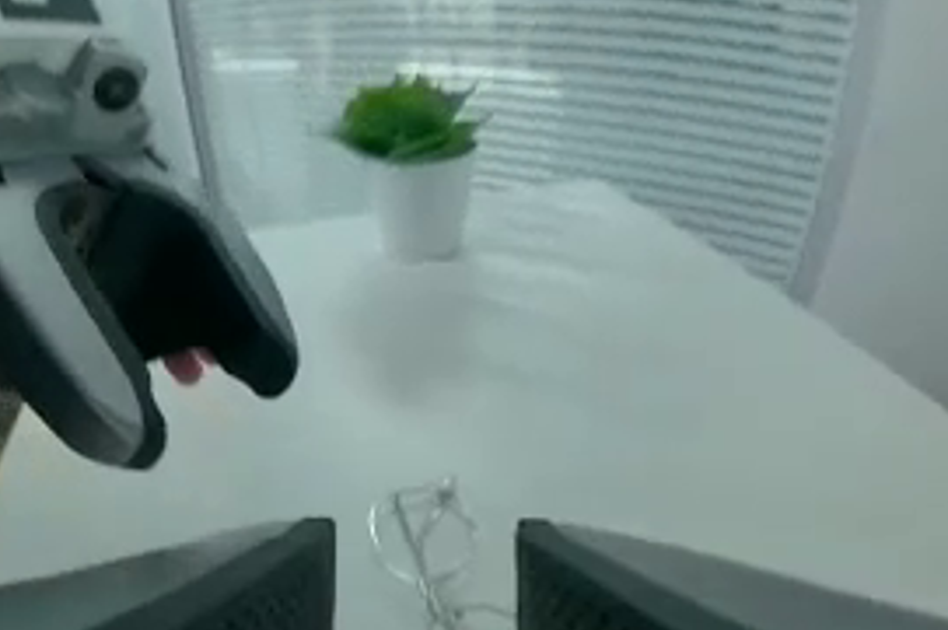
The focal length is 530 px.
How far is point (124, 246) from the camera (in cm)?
18.3
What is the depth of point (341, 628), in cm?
20.2
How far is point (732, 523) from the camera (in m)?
0.231
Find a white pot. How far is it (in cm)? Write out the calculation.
Position in the image: (418, 197)
Edge pixels: (378, 214), (465, 204)
Span in the image = √((465 − 378)² + (214 − 204)²) = 88 px
Actual span ≈ 7.8 cm
Distance from the camera = focal length × actual span / span in the image = 530 × 7.8 / 88 = 47.0 cm
